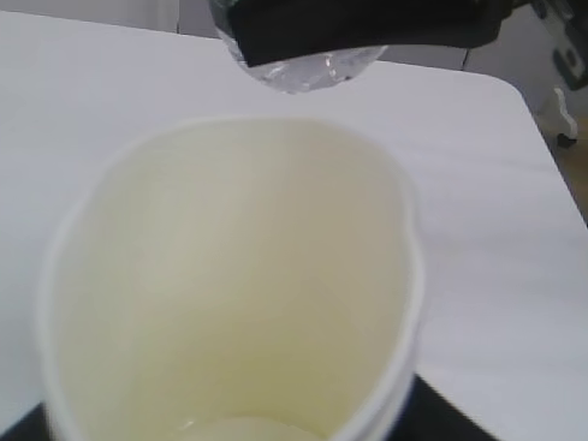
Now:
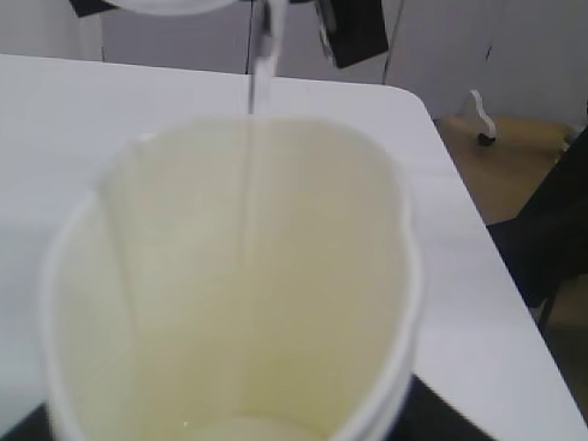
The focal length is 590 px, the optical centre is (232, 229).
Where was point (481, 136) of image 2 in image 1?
[561, 136]
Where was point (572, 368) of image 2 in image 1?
out of view
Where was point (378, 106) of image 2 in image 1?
[472, 95]
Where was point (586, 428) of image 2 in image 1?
out of view
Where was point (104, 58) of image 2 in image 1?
[177, 27]
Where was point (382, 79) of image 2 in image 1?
[462, 69]
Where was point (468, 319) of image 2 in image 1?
[562, 322]
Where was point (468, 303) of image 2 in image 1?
[563, 306]
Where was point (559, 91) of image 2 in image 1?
out of view
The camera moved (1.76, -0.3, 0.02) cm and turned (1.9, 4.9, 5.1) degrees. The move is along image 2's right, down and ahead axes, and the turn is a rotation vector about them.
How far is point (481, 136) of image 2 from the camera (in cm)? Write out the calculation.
In image 1: (561, 136)
Lens distortion: small
Corrected for the turn = (561, 136) rotated by (-1.9, -4.9, -5.1) degrees = (488, 134)
Parallax in x = 488 − 481 = 7 px, too small to triangulate
Depth ≈ 171.4 cm
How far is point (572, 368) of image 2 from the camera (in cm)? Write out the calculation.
In image 1: out of view, so can't triangulate
Depth ≈ 109.2 cm
